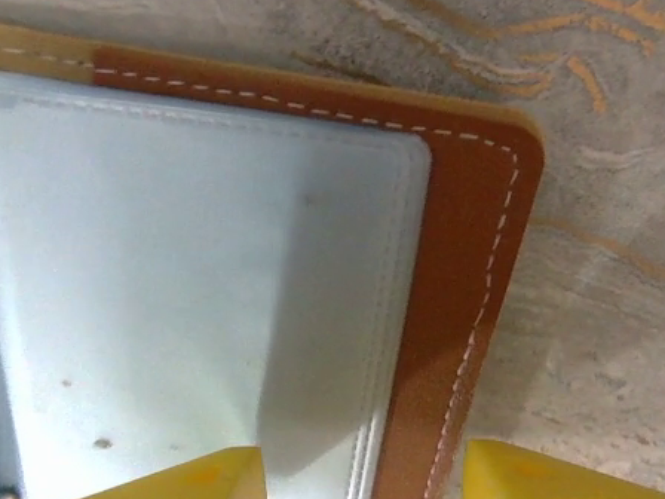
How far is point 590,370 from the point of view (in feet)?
0.305

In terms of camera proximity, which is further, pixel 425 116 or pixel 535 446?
pixel 535 446

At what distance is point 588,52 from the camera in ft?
0.239

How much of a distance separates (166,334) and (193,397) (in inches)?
0.49

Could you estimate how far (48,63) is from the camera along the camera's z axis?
77 mm

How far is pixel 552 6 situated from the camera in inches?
2.80

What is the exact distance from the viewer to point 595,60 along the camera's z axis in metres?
0.073

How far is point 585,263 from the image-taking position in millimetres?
85

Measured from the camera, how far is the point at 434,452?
0.321 feet

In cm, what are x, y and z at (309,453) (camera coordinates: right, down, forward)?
(-0.4, 3.5, 10.0)

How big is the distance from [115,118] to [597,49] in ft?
0.210

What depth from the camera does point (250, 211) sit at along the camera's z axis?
83 millimetres

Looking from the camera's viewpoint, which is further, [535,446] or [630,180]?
[535,446]

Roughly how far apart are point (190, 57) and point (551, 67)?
0.047 meters

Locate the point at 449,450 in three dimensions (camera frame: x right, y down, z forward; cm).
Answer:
(2.0, 3.4, 9.8)

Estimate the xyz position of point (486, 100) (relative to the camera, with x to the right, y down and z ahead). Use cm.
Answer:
(2.1, -2.0, 7.7)

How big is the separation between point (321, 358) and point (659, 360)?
5.5 cm

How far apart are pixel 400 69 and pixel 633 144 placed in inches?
1.32

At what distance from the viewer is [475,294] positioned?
8.5 centimetres

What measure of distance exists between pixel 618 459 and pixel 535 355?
1.09 inches
